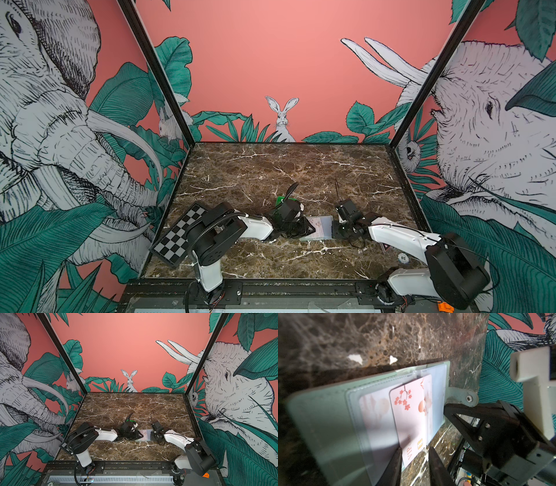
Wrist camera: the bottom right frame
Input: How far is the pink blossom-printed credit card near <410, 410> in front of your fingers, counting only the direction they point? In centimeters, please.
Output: 1.9 cm
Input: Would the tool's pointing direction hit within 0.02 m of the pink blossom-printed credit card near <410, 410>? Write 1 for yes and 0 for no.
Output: 0
